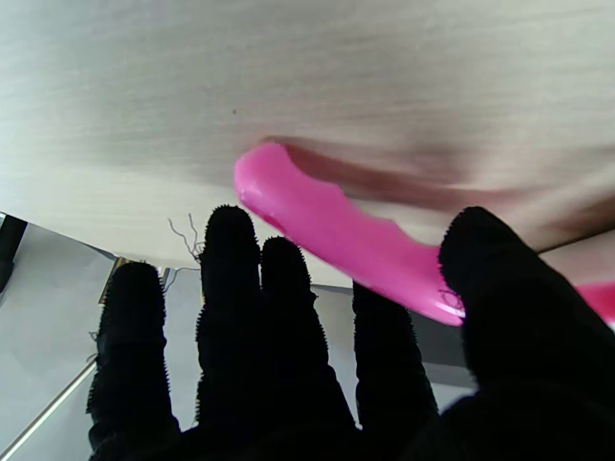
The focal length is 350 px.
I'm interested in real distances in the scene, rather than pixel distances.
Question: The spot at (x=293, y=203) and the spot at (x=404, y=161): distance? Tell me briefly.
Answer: approx 0.039 m

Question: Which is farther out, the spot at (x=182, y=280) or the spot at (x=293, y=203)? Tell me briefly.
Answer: I think the spot at (x=182, y=280).

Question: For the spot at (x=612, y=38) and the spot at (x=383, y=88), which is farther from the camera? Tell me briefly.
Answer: The spot at (x=383, y=88) is farther.

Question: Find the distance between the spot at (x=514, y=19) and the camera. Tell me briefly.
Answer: 0.061 m from the camera.

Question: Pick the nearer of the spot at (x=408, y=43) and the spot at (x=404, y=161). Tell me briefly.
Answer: The spot at (x=408, y=43).

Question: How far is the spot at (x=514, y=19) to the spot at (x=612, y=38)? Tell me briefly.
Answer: About 0.018 m.

